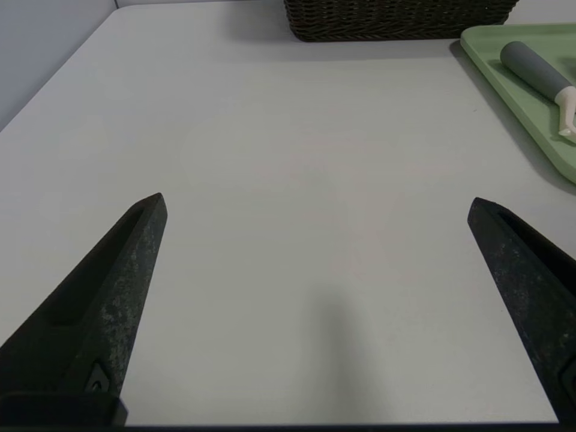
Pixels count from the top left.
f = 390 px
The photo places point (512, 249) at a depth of 9.7cm.
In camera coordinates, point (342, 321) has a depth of 18.7cm.
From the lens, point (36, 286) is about 21.0cm away.
